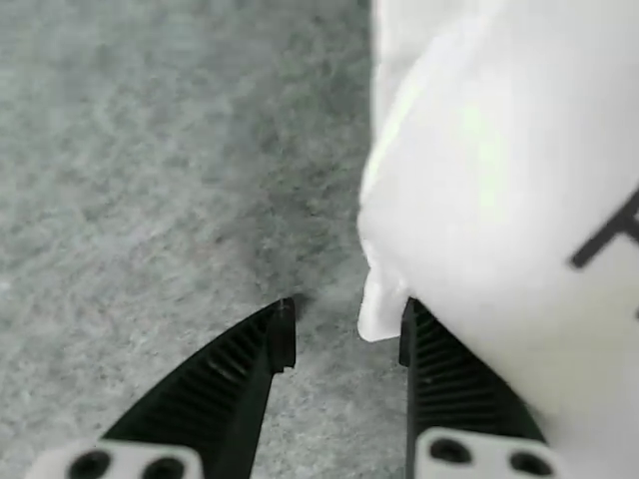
Guess how far the surface at [223, 180] is from the lens. 11.5 centimetres
Give me the direct distance from the surface at [183, 100] to the surface at [55, 188]. 4.2 centimetres
Tell me how far it is between the surface at [223, 180] and the surface at [215, 341]. 4.0 centimetres
Guess how far the surface at [55, 188] is from the lens. 11.8 centimetres
